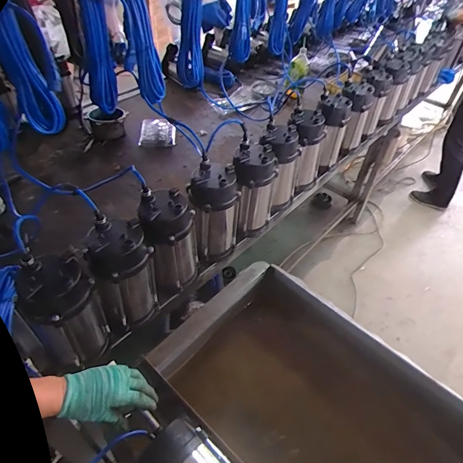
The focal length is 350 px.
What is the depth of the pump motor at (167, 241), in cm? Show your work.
Edges: (145, 189), (176, 293)
True size ≈ 26.5 cm
Size in the image = √((176 - 145)² + (293 - 189)²) = 109 px
Distance = focal length × true size / size in the image = 350 × 26.5 / 109 = 85.1 cm
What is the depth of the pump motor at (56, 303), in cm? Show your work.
Edges: (26, 258), (99, 357)
True size ≈ 24.8 cm
Size in the image = √((99 - 26)² + (357 - 258)²) = 123 px
Distance = focal length × true size / size in the image = 350 × 24.8 / 123 = 70.6 cm
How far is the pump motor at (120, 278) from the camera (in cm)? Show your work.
Edges: (99, 212), (143, 322)
True size ≈ 26.8 cm
Size in the image = √((143 - 99)² + (322 - 212)²) = 118 px
Distance = focal length × true size / size in the image = 350 × 26.8 / 118 = 79.5 cm
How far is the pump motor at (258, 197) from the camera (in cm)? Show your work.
Edges: (249, 141), (254, 235)
True size ≈ 27.2 cm
Size in the image = √((254 - 249)² + (235 - 141)²) = 94 px
Distance = focal length × true size / size in the image = 350 × 27.2 / 94 = 101.3 cm
